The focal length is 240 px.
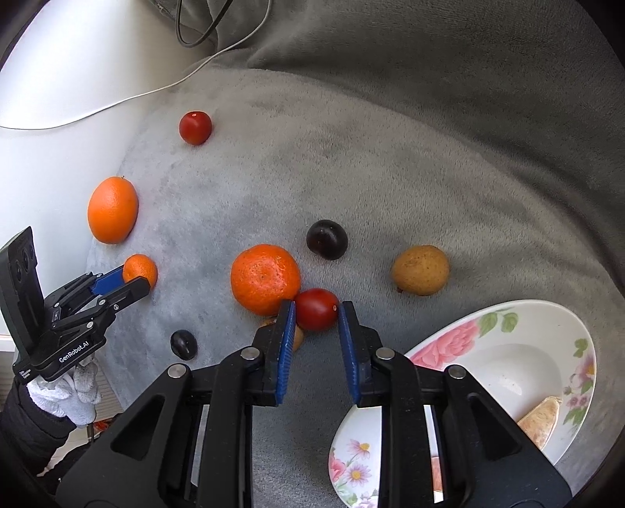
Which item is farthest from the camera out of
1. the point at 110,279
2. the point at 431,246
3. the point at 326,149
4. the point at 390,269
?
the point at 110,279

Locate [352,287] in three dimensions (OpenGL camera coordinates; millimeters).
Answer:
(22, -23, -134)

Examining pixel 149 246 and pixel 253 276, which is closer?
pixel 253 276

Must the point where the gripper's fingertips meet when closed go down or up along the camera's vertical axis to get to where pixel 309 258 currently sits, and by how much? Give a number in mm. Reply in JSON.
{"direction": "up", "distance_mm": 29}

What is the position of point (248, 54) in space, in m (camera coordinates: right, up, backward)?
(-0.077, 0.224, -0.206)

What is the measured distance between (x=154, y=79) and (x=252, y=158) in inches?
9.67

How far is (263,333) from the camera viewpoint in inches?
3.75

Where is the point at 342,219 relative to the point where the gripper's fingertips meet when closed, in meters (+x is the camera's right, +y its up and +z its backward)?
(0.016, 0.052, -0.013)

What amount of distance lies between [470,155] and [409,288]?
3.81 inches

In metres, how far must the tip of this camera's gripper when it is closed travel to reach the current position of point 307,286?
0.020

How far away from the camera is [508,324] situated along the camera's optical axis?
8.4cm

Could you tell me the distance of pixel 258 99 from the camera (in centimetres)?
17.6

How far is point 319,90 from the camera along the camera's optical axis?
0.518ft

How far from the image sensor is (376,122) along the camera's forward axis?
0.469ft

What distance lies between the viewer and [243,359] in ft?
0.244

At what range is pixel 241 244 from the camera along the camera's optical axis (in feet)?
0.532

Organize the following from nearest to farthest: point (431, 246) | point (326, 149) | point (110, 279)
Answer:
point (431, 246) < point (326, 149) < point (110, 279)

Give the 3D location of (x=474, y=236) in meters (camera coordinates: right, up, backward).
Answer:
(0.091, 0.006, -0.115)

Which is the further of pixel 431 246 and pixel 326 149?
pixel 326 149

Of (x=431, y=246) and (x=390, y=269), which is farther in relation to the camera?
(x=390, y=269)

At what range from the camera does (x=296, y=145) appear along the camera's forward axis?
157 mm

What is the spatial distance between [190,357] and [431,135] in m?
0.238

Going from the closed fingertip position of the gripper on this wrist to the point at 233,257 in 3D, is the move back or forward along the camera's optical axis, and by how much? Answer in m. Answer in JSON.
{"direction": "forward", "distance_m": 0.035}

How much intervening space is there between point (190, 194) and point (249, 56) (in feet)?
0.582

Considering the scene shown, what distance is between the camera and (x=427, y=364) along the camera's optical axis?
3.74 inches

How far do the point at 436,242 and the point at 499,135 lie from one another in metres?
0.095

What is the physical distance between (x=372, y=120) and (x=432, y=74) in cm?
5.7
